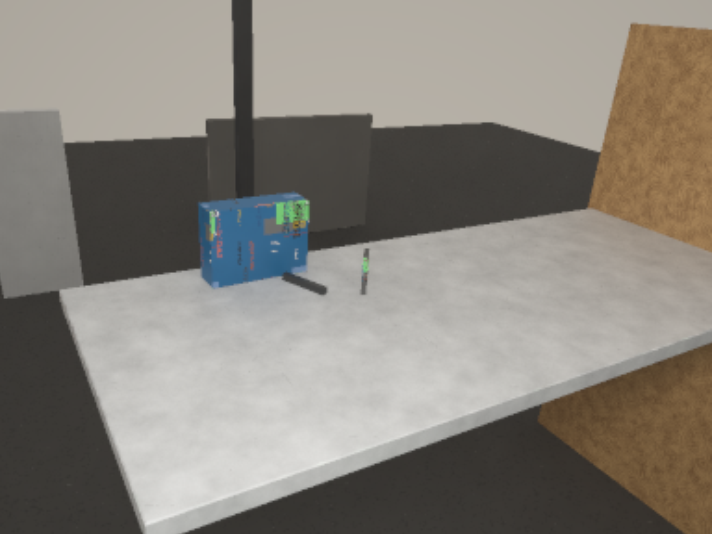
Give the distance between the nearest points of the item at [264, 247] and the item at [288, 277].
about 1 cm

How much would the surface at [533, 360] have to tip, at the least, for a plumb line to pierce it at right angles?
about 0°

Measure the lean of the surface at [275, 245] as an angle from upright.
about 0°

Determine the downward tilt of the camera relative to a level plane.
about 23°

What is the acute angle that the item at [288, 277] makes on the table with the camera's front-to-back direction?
about 55°

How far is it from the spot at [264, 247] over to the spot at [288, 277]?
about 7 cm

